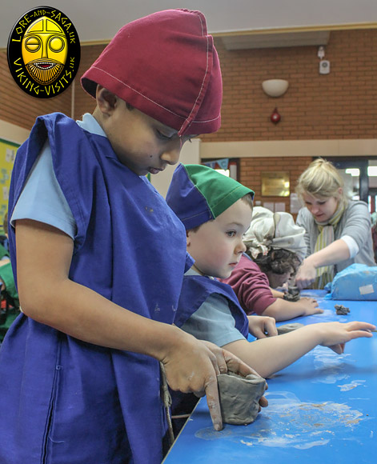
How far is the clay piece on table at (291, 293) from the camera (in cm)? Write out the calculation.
Edges: (283, 295), (300, 296)
True size ~ 9.0 cm
Apparent size = sqrt((300 - 283)**2 + (296 - 295)**2) = 17 px
Focal length ~ 450 px
Depth = focal length * true size / apparent size = 450 * 9.0 / 17 = 238.2 cm
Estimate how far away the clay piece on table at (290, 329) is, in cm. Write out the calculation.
Edges: (277, 333), (303, 325)
True size ~ 9.5 cm
Apparent size = sqrt((303 - 277)**2 + (333 - 325)**2) = 27 px
Depth = focal length * true size / apparent size = 450 * 9.5 / 27 = 158.3 cm
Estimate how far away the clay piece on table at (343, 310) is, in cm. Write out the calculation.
Edges: (335, 309), (349, 309)
True size ~ 7.0 cm
Apparent size = 349 - 335 = 14 px
Depth = focal length * true size / apparent size = 450 * 7.0 / 14 = 225.0 cm
